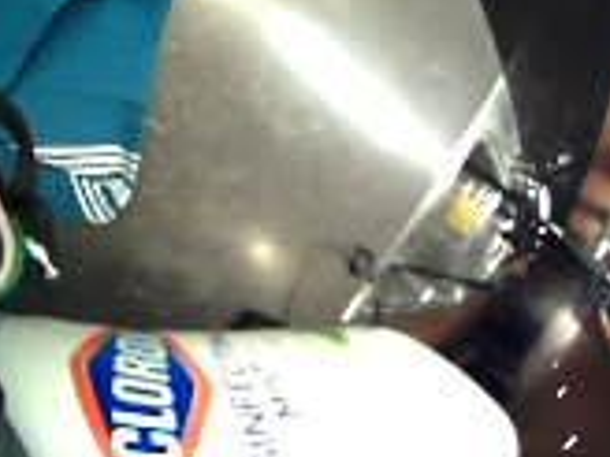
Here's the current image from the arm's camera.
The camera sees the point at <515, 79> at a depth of 0.38 m.
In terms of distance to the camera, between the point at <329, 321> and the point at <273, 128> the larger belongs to the point at <329, 321>.
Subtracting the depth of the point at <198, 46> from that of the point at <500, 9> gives 0.08 m.
